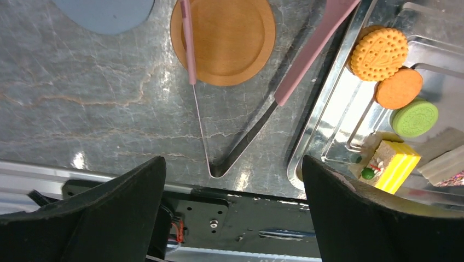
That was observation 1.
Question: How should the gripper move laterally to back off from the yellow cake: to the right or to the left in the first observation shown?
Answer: Left.

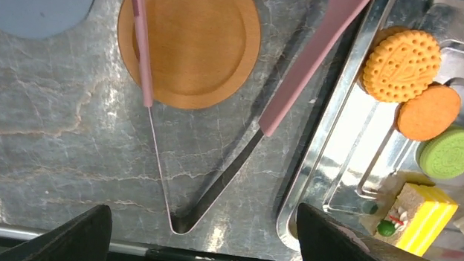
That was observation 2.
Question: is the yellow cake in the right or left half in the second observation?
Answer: Right.

